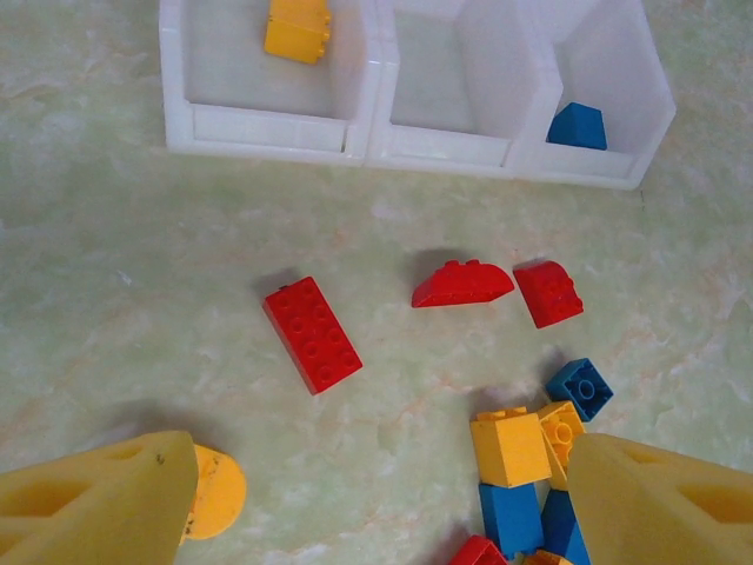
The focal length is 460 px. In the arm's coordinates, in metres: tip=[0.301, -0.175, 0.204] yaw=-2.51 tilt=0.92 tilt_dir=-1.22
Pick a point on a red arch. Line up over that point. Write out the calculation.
Red arch: pixel (461, 284)
Going straight down, the gripper lands at: (270, 444)
Error right in the image ≈ 0.108 m
Error up in the image ≈ 0.099 m
Image right, in the arm's axes = (cos(yaw), sin(yaw)) = (cos(-2.51), sin(-2.51)) = (-0.807, -0.590)
Image up, in the arm's axes = (-sin(yaw), cos(yaw)) = (0.590, -0.807)
Move = error right × image right + error up × image up = 0.108 × (-0.807, -0.590) + 0.099 × (0.590, -0.807) = (-0.029, -0.144) m
Goal = tip + move = (0.301, -0.175) + (-0.029, -0.144) = (0.272, -0.319) m
Distance to move = √((-0.029)² + (-0.144)²) = 0.147 m
Lined up before the move (within 0.02 m)? 0.147 ≥ 0.02, so no
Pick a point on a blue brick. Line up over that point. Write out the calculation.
Blue brick: pixel (577, 125)
Going straight down, the gripper lands at: (270, 444)
Error right in the image ≈ 0.220 m
Error up in the image ≈ 0.250 m
Image right, in the arm's axes = (cos(yaw), sin(yaw)) = (cos(-2.51), sin(-2.51)) = (-0.807, -0.590)
Image up, in the arm's axes = (-sin(yaw), cos(yaw)) = (0.590, -0.807)
Move = error right × image right + error up × image up = 0.220 × (-0.807, -0.590) + 0.250 × (0.590, -0.807) = (-0.030, -0.332) m
Goal = tip + move = (0.301, -0.175) + (-0.030, -0.332) = (0.271, -0.507) m
Distance to move = √((-0.030)² + (-0.332)²) = 0.333 m
Lined up before the move (within 0.02 m)? 0.333 ≥ 0.02, so no
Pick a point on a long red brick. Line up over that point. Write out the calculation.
Long red brick: pixel (312, 333)
Going straight down, the gripper lands at: (270, 444)
Error right in the image ≈ 0.016 m
Error up in the image ≈ 0.061 m
Image right, in the arm's axes = (cos(yaw), sin(yaw)) = (cos(-2.51), sin(-2.51)) = (-0.807, -0.590)
Image up, in the arm's axes = (-sin(yaw), cos(yaw)) = (0.590, -0.807)
Move = error right × image right + error up × image up = 0.016 × (-0.807, -0.590) + 0.061 × (0.590, -0.807) = (0.023, -0.059) m
Goal = tip + move = (0.301, -0.175) + (0.023, -0.059) = (0.324, -0.234) m
Distance to move = √(0.023² + (-0.059)²) = 0.063 m
Lined up before the move (within 0.02 m)? 0.063 ≥ 0.02, so no
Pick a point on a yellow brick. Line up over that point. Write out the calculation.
Yellow brick: pixel (297, 26)
Going straight down, the gripper lands at: (270, 444)
Error right in the image ≈ -0.012 m, after correcting for the viewing angle (in raw pixels, the point is right of the landing spot)
Error up in the image ≈ 0.275 m
Image right, in the arm's axes = (cos(yaw), sin(yaw)) = (cos(-2.51), sin(-2.51)) = (-0.807, -0.590)
Image up, in the arm's axes = (-sin(yaw), cos(yaw)) = (0.590, -0.807)
Move = error right × image right + error up × image up = -0.012 × (-0.807, -0.590) + 0.275 × (0.590, -0.807) = (0.172, -0.215) m
Goal = tip + move = (0.301, -0.175) + (0.172, -0.215) = (0.473, -0.390) m
Distance to move = √(0.172² + (-0.215)²) = 0.275 m
Lined up before the move (within 0.02 m)? 0.275 ≥ 0.02, so no
